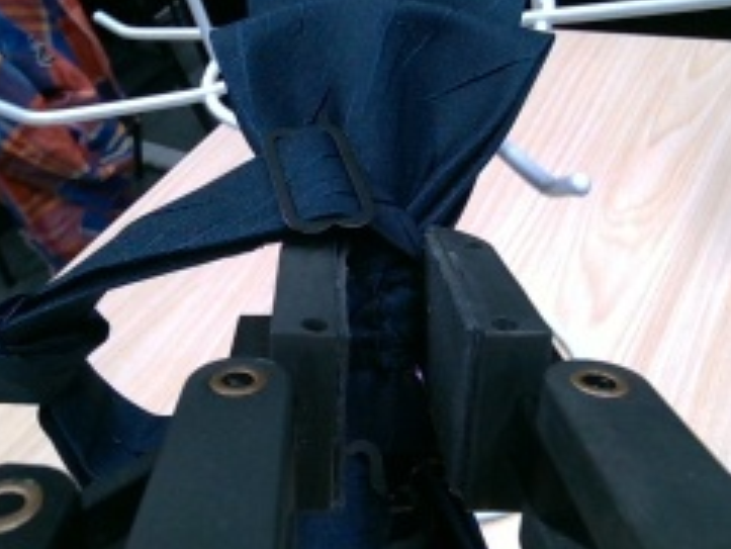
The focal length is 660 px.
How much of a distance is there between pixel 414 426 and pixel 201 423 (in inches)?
1.99

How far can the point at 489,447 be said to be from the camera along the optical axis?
85 millimetres

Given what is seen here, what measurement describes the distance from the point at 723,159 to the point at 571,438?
0.420 meters

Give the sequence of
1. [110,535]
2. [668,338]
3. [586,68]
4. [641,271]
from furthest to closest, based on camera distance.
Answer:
[586,68] → [641,271] → [668,338] → [110,535]

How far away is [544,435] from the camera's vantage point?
7.7 cm

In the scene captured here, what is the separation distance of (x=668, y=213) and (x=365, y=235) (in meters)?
0.342

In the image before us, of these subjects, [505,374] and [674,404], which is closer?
[505,374]

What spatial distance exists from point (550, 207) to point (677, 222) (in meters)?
0.073

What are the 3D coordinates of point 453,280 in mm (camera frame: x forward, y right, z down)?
(94, 12, 1)

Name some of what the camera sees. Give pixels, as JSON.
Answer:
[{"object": "dark navy bow tie", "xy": [377, 89]}]

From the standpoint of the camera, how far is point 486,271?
97 millimetres

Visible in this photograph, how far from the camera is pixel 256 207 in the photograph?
0.360 feet

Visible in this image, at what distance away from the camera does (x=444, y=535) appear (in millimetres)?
110

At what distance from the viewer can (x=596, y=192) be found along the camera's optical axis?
1.394 ft

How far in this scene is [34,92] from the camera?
91.0 cm

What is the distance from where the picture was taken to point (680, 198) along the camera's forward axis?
40.7 centimetres

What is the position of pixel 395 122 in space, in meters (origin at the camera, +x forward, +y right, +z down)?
(0.126, 0.006, -0.029)

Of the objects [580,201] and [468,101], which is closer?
[468,101]
